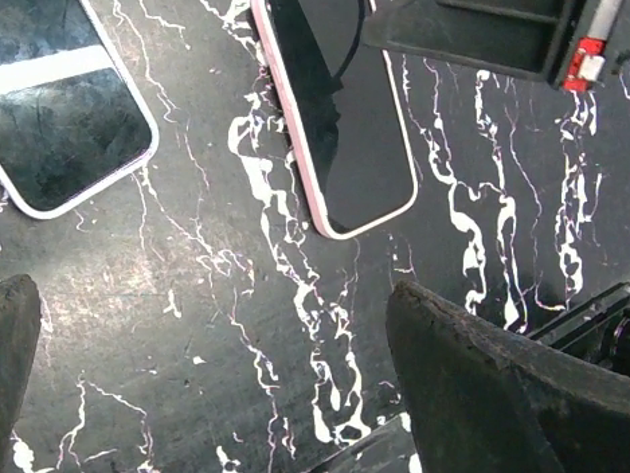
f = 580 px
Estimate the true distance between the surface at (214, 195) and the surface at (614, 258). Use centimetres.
Somewhere around 37.5 cm.

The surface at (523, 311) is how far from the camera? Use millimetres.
Approximately 465 mm.

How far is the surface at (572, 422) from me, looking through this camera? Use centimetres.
7.8 cm.

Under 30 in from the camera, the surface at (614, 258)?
yes

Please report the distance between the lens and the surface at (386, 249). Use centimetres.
It's roughly 38.0 cm from the lens.

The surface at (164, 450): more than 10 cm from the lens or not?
yes

